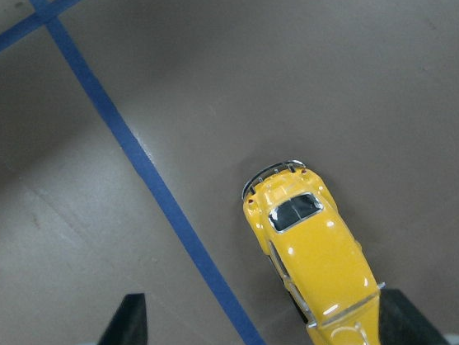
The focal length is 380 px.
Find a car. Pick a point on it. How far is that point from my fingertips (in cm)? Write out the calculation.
Where the fingertips would meet: at (260, 303), depth ≈ 16.0 cm
Car: at (298, 226), depth ≈ 19.0 cm
Ahead = object depth - fingertip depth = 19.0 - 16.0 = 3.0 cm
Right of the fingertips ≈ 2.1 cm
Down from the fingertips ≈ -2.7 cm
Distance = sqrt(ahead^2 + right^2 + down^2) = sqrt(3.0^2 + 2.1^2 + (-2.7)^2) = 4.5 cm
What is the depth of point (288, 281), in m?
0.20
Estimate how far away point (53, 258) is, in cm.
23.0
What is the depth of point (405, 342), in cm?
12.3
